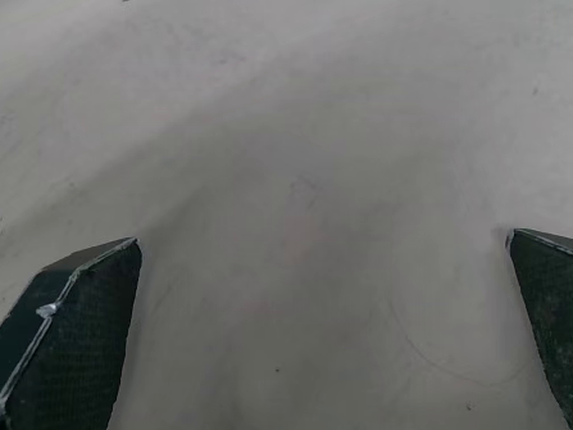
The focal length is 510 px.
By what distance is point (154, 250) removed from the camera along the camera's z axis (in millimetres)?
114

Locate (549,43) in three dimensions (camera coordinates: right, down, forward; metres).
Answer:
(0.074, -0.049, 0.141)

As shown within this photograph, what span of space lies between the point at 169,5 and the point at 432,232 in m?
0.13

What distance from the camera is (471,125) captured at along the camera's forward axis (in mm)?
126

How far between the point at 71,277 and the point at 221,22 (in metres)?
0.12

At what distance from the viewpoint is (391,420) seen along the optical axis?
0.285ft

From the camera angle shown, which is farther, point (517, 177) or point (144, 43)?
point (144, 43)

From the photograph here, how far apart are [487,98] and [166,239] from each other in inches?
3.49

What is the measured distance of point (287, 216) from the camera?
0.379 ft

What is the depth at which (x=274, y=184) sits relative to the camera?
122mm

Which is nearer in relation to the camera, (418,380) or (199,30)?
(418,380)

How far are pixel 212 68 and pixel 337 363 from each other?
0.10 metres

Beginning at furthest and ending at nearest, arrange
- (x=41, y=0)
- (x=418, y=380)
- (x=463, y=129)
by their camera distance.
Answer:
(x=41, y=0), (x=463, y=129), (x=418, y=380)

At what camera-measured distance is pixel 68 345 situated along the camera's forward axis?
0.230 feet

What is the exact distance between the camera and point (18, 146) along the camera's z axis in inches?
5.63

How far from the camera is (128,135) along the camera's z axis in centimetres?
14.0

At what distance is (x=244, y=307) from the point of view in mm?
102

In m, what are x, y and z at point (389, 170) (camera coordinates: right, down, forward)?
(0.024, -0.011, 0.120)

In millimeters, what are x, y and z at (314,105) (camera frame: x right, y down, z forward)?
(8, -30, 138)

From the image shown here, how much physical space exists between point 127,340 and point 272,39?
4.15 inches

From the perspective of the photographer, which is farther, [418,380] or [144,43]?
[144,43]

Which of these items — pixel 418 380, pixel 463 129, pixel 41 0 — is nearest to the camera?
pixel 418 380
